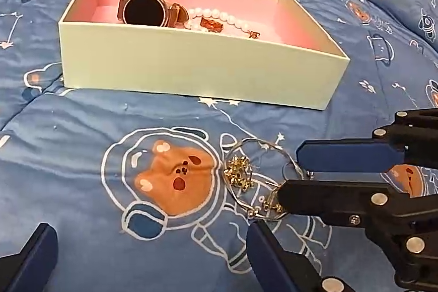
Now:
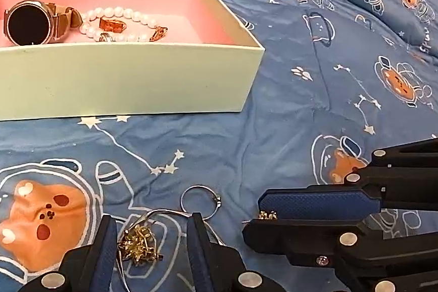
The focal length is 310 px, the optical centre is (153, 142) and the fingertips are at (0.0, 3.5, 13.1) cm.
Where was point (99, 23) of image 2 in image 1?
[200, 21]
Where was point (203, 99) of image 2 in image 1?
[296, 95]
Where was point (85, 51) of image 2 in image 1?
[207, 39]
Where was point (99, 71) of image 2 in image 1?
[217, 58]
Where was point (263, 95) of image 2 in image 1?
[338, 99]
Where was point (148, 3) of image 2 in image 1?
[241, 10]
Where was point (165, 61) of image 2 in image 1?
[270, 58]
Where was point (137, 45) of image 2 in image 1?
[248, 40]
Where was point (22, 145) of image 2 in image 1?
[151, 112]
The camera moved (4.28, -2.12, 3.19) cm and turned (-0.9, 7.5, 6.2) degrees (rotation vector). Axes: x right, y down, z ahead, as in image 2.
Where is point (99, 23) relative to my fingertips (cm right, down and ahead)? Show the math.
Match in image 1: (200, 21)
Lens distortion: too large to triangulate
Depth ~ 26.3 cm
Right of the camera ~ -4.9 cm
Down from the camera ~ -10.8 cm
Offset = (right, down, depth) - fingertips = (-4.9, -10.8, 26.3) - (0.0, 3.5, 13.1) = (-4.9, -14.3, 13.2) cm
Is that point where the fingertips would close? no
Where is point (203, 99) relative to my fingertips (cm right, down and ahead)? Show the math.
Match in image 1: (296, 95)
Lens distortion: too large to triangulate
Depth ~ 18.5 cm
Right of the camera = (x - centre x) * depth / focal length = (203 - 153) * 18.5 / 310 = 3.0 cm
Down from the camera = (y - centre y) * depth / focal length = (99 - 142) * 18.5 / 310 = -2.6 cm
Offset = (right, down, depth) - fingertips = (3.0, -2.6, 18.5) - (0.0, 3.5, 13.1) = (3.0, -6.1, 5.4) cm
Is that point where the fingertips would close? no
